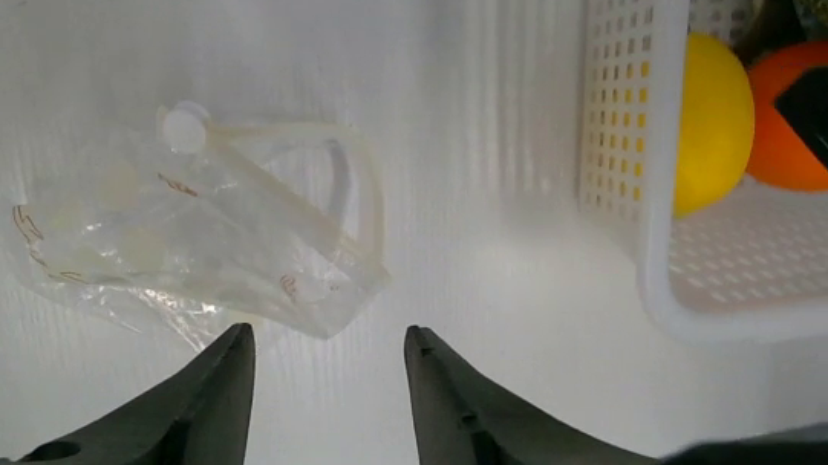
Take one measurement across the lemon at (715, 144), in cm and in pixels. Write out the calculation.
Actual span ≈ 7.5 cm
Endpoints: (710, 202), (724, 45)
Span in the image = √((724 − 710)² + (202 − 45)²) = 158 px
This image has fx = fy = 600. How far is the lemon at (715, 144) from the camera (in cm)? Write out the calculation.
Distance from the camera = focal length × actual span / span in the image = 600 × 7.5 / 158 = 28.5 cm
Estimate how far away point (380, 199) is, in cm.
31.7
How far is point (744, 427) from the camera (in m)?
0.422
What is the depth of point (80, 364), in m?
0.302
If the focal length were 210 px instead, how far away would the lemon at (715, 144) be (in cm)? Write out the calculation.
Distance from the camera = focal length × actual span / span in the image = 210 × 7.5 / 158 = 10.0 cm
